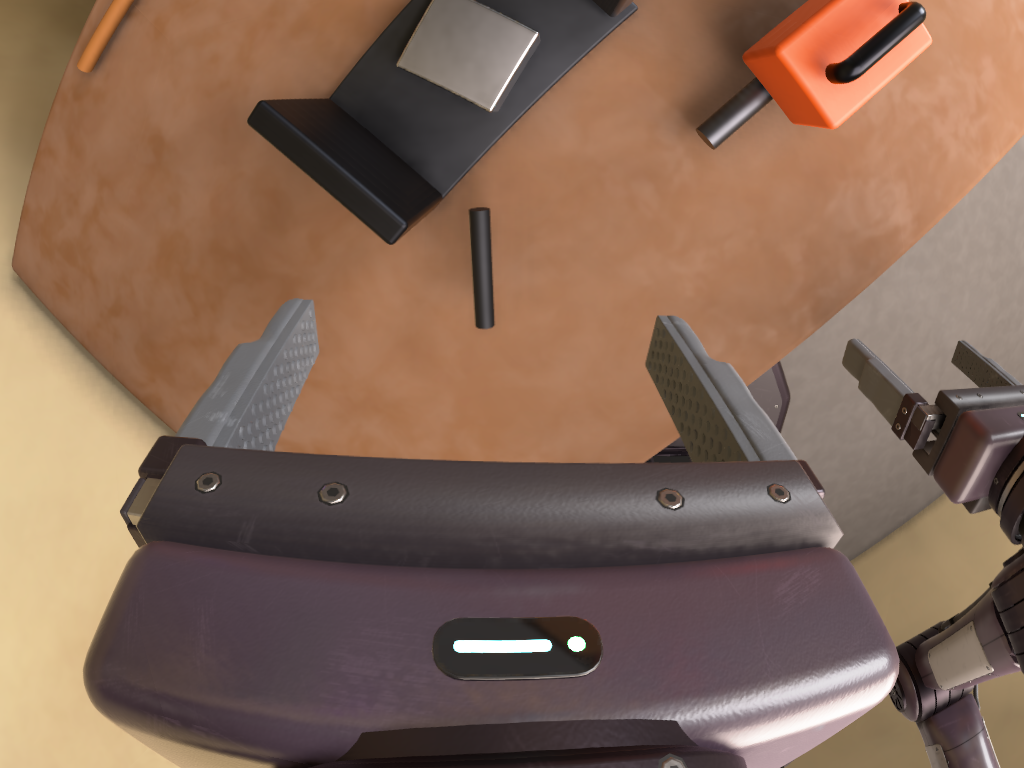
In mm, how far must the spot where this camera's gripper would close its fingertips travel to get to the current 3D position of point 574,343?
190

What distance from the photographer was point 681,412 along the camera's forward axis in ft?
0.462

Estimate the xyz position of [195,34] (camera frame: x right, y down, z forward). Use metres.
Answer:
(-0.218, -0.241, 0.244)

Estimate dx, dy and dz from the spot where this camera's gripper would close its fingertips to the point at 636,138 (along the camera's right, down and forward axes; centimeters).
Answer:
(8.3, -12.9, 11.0)

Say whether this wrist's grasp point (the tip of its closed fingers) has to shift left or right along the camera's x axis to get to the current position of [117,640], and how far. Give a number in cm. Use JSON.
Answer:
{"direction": "left", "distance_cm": 3.9}

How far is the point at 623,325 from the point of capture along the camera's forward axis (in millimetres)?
336

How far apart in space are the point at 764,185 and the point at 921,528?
6.017 ft

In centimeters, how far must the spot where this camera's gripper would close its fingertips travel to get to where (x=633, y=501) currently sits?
9.9

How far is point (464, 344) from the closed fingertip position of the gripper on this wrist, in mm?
191

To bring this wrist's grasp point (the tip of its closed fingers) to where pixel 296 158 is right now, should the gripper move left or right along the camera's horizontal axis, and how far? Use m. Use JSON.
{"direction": "left", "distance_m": 0.093}

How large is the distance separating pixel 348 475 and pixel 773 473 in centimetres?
7.1

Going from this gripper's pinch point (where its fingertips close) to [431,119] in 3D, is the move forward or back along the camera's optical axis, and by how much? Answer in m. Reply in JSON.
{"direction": "forward", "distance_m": 0.109}

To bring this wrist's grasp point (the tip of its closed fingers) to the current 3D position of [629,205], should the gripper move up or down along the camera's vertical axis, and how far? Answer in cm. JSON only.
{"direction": "up", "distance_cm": 9.3}

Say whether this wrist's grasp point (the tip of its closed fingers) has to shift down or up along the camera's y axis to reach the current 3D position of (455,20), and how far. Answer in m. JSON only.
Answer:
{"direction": "up", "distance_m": 0.172}

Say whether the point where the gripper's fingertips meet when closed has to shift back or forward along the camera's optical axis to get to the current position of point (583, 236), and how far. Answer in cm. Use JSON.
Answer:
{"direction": "forward", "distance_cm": 14.5}

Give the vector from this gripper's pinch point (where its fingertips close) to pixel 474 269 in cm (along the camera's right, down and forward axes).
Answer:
(-1.3, -4.8, 12.1)

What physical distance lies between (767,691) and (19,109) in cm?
99.0

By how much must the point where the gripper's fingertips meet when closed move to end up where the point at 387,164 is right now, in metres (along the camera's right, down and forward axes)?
(-0.060, -0.104, 0.095)

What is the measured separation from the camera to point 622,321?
33.4 cm

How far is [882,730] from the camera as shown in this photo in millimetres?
1019
